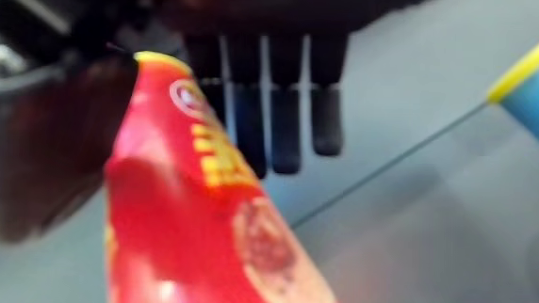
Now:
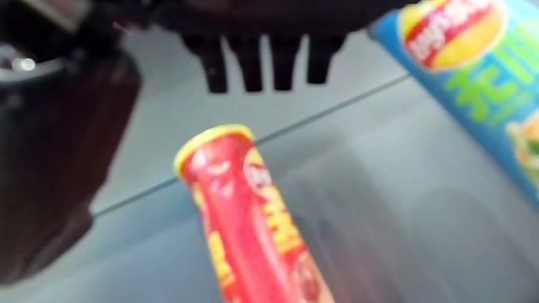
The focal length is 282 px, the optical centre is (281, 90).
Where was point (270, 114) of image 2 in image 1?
[353, 154]
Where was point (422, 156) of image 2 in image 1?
[531, 192]
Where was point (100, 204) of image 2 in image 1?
hidden
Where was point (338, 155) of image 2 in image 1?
[438, 198]
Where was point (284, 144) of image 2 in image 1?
[376, 189]
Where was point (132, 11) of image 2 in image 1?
on the gripper
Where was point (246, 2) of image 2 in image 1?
on the gripper
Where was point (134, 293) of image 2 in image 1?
out of view
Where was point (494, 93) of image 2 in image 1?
out of view
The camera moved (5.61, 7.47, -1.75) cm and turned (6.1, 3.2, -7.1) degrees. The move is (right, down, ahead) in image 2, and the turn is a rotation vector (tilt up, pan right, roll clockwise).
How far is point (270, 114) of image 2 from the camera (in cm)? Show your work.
In image 1: (353, 154)
Lens distortion: small
With the camera's turn undone = (353, 154) rotated by (-6.1, -3.2, 7.1) degrees = (328, 193)
Parallax in y = 193 - 114 = 79 px
Pixels from centre = 193 - 90 = 103 px
Depth = (focal length · move down - pixels from centre · move ahead) / parallax = (282 · 7.47 - 103 · (-1.75)) / 79 = (2106.54 - (-180.25)) / 79 = 2286.79 / 79 = 28.9 cm
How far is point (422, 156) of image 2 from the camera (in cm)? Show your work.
In image 1: (531, 192)
Lens distortion: small
With the camera's turn undone = (531, 192) rotated by (-6.1, -3.2, 7.1) degrees = (500, 252)
Parallax in y = 252 - 156 = 96 px
Pixels from centre = 252 - 90 = 162 px
Depth = (focal length · move down - pixels from centre · move ahead) / parallax = (282 · 7.47 - 162 · (-1.75)) / 96 = (2106.54 - (-283.5)) / 96 = 2390.04 / 96 = 24.9 cm
